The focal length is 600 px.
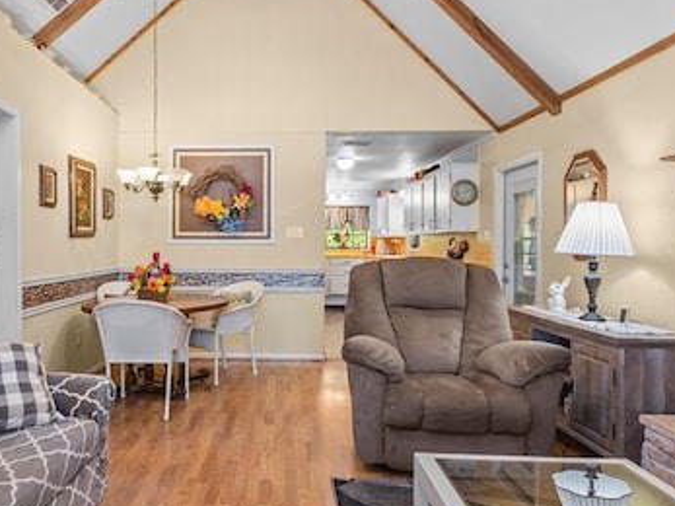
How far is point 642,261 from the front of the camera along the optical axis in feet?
12.6

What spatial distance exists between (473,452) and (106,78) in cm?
496

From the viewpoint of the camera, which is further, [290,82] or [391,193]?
[391,193]

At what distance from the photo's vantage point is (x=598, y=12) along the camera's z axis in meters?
3.86

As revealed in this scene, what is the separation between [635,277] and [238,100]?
12.9ft

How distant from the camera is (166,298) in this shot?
4.52 meters

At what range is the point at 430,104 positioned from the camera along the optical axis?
622cm

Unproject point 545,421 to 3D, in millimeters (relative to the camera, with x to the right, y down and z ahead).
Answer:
(994, 823, 3056)

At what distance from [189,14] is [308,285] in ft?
9.75

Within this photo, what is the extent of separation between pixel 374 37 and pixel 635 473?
495 centimetres

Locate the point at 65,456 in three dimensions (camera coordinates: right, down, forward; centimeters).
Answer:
(-99, 74, 206)

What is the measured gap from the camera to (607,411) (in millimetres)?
3228

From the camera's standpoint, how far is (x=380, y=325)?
351cm

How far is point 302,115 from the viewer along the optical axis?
242 inches

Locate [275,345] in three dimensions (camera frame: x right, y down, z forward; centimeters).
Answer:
(-67, 96, 616)

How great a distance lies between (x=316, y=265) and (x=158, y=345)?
8.30 ft

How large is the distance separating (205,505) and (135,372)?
2.54 meters

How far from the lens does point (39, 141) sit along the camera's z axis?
13.5ft

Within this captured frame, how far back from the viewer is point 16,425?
2197mm

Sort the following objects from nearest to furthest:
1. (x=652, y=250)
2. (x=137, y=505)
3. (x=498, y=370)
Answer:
(x=137, y=505) < (x=498, y=370) < (x=652, y=250)

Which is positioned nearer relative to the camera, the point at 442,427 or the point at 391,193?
the point at 442,427

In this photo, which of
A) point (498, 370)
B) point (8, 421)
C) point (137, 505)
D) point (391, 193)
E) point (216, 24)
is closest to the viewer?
point (8, 421)

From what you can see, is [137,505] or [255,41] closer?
[137,505]
